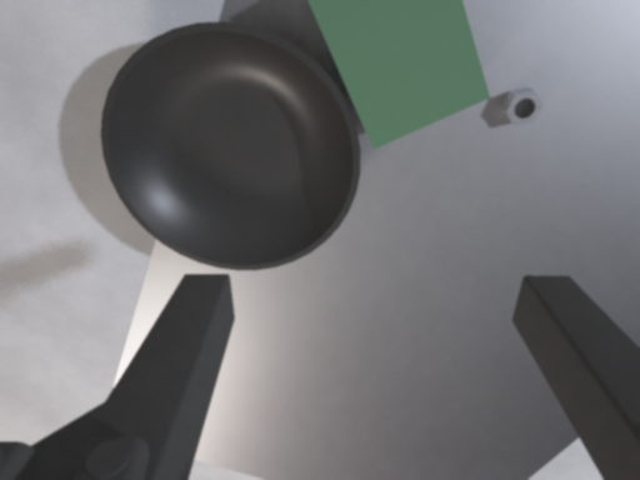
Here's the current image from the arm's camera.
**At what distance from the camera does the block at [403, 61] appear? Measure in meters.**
0.156 m

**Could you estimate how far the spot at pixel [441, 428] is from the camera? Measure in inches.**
11.6 in

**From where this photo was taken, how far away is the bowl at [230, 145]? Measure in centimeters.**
19.5 cm

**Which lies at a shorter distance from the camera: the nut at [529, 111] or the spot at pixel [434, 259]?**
The nut at [529, 111]

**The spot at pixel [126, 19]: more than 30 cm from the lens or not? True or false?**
False

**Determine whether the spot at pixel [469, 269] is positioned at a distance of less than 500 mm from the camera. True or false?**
True

